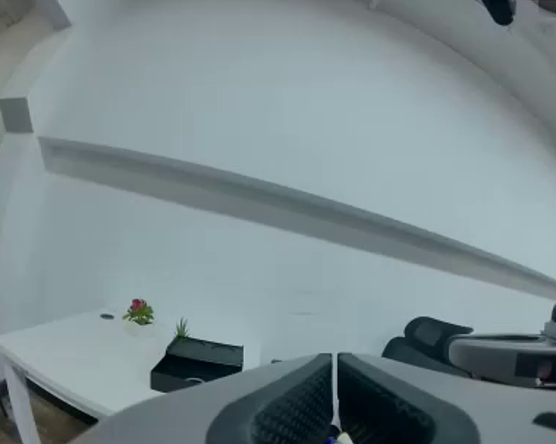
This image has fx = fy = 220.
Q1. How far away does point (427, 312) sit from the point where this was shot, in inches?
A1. approx. 36.2 inches

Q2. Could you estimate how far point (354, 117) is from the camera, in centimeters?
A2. approx. 94.8 centimeters

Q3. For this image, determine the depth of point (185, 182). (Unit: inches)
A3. approx. 40.9 inches

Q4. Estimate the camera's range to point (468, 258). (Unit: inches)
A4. approx. 37.6 inches

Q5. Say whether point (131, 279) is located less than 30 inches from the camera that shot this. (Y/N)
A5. N

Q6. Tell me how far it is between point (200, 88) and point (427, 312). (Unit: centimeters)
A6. approx. 157.9 centimeters

